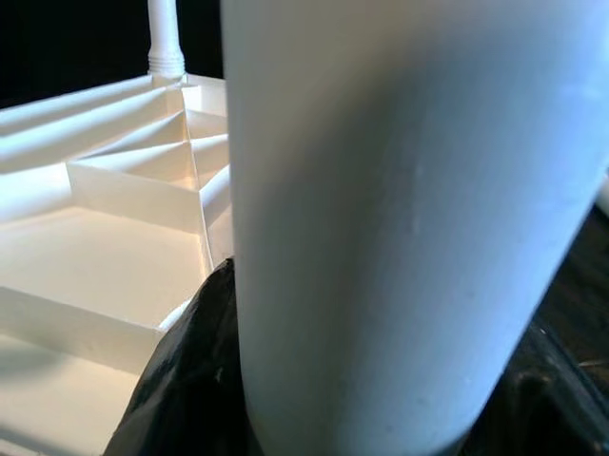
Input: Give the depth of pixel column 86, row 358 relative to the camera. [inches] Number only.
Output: 6.8
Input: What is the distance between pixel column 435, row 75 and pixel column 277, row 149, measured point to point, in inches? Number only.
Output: 0.8
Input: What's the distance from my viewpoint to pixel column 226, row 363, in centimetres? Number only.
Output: 5.9
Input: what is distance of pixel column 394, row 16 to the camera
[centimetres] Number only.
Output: 4.1
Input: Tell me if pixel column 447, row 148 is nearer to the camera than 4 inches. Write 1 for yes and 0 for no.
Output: 1
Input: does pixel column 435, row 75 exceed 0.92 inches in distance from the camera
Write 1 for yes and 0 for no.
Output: 1
